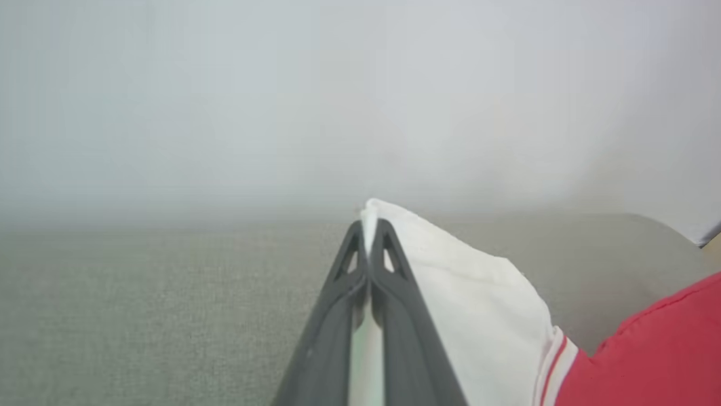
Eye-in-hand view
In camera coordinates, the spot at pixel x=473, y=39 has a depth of 41.4 cm.
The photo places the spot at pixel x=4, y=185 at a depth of 34.5 cm.
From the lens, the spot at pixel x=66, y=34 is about 29.5 cm away.
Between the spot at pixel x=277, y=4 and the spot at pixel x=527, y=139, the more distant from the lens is the spot at pixel x=527, y=139.
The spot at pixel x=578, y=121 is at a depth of 54.7 cm.
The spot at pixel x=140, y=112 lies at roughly 34.9 cm from the camera.
